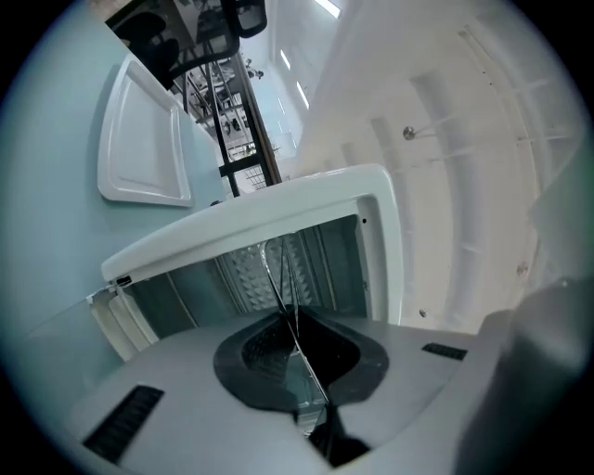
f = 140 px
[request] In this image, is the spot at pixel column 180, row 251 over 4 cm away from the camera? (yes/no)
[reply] Yes
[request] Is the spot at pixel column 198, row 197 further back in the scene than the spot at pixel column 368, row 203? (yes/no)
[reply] Yes
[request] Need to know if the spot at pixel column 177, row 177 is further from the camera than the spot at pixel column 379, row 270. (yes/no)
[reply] Yes
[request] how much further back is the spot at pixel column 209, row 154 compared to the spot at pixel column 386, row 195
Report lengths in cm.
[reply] The spot at pixel column 209, row 154 is more remote from the camera than the spot at pixel column 386, row 195 by 39.3 cm.
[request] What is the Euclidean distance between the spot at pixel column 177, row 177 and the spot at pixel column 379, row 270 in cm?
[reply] The 3D distance between the spot at pixel column 177, row 177 and the spot at pixel column 379, row 270 comes to 39.0 cm.
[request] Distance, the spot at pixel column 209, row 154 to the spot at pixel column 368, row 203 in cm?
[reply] The segment joining the spot at pixel column 209, row 154 and the spot at pixel column 368, row 203 has a length of 63.9 cm.
